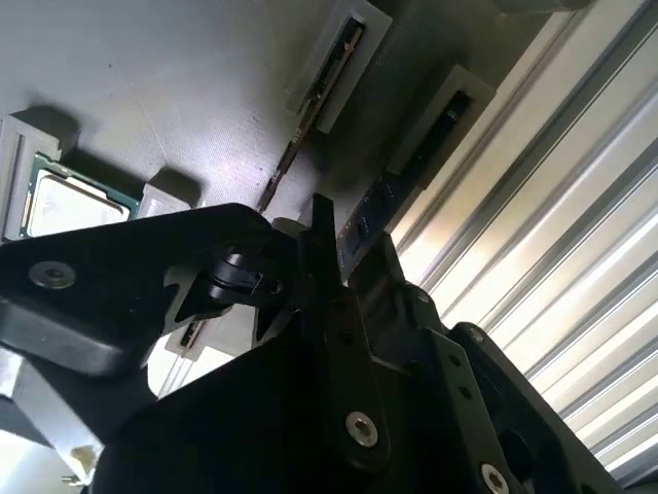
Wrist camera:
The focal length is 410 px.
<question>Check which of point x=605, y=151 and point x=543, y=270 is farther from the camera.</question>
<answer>Point x=543, y=270.</answer>
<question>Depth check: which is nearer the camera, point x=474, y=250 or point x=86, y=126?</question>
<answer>Point x=86, y=126.</answer>
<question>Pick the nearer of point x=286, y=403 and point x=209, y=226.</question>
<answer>Point x=286, y=403.</answer>
